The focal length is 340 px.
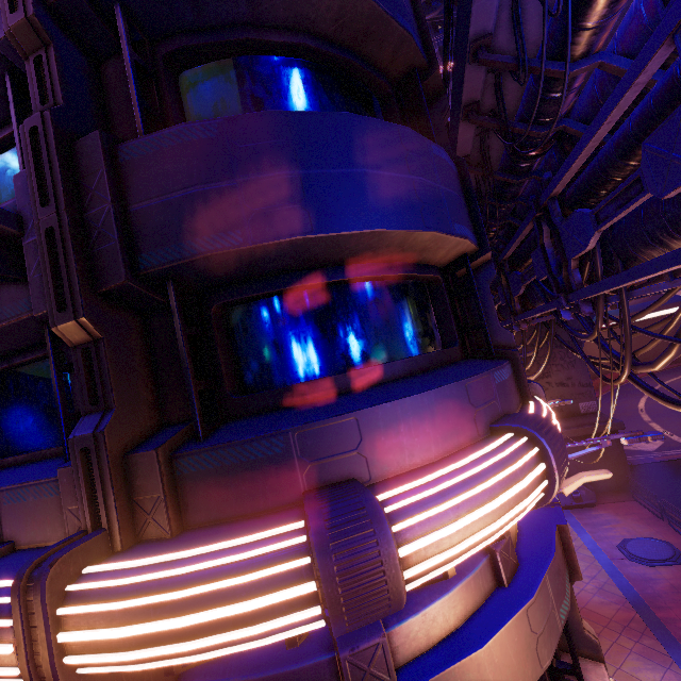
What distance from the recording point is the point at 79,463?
2924 millimetres

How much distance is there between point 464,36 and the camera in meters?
5.56

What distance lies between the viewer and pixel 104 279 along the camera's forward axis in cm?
312

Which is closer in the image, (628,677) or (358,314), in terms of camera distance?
(358,314)

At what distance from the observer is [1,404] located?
15.3ft

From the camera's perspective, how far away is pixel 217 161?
3.21 metres

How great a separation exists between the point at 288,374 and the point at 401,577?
2.17 meters

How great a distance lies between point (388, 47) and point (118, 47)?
3.40 meters

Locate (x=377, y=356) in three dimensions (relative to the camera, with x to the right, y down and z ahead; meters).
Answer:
(0.44, 0.20, 4.05)

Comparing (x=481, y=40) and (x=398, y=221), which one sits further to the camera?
(x=481, y=40)

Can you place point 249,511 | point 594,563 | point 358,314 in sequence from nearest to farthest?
point 249,511 → point 358,314 → point 594,563

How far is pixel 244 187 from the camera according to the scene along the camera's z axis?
3.21 metres

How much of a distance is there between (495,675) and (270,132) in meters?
5.48

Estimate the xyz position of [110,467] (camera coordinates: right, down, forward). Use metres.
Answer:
(-1.94, 1.07, 2.87)

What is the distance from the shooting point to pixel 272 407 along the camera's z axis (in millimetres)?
3523

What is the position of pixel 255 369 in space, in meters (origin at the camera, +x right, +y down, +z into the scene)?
(-0.95, 0.33, 3.83)

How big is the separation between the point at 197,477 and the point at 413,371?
98.4 inches

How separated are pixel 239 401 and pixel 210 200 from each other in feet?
6.49

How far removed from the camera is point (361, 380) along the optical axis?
372 centimetres

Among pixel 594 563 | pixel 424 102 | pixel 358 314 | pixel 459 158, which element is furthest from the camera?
pixel 594 563

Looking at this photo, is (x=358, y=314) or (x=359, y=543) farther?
(x=358, y=314)

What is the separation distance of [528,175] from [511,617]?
9.05 m

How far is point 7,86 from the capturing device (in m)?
3.95
